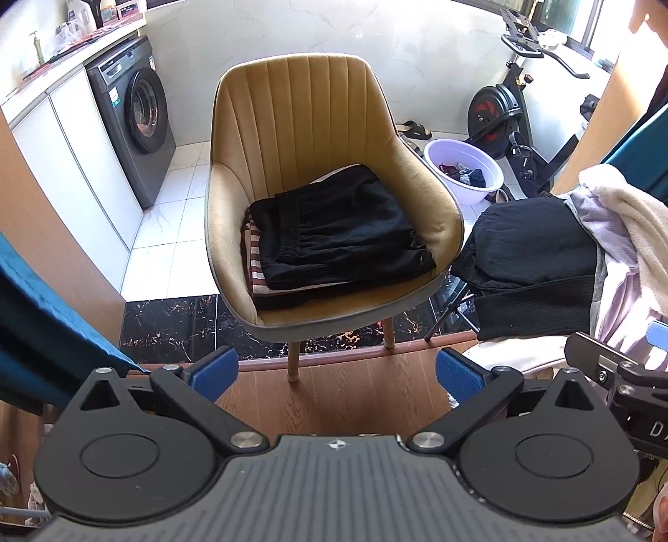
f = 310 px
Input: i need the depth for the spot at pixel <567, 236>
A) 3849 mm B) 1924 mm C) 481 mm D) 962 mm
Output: C) 481 mm
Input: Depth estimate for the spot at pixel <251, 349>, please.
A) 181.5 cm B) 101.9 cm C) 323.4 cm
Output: B) 101.9 cm
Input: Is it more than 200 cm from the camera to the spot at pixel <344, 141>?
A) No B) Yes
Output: A) No
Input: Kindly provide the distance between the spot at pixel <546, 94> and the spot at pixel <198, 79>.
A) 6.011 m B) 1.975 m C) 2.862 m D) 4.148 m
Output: B) 1.975 m
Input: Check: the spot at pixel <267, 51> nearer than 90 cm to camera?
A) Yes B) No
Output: B) No
